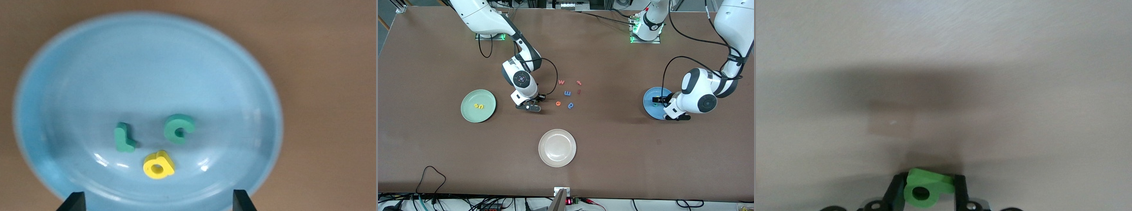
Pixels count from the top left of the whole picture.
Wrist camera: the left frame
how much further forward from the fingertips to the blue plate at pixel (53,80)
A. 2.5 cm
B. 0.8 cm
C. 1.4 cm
A. 2.5 cm
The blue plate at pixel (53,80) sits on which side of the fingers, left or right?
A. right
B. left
B. left
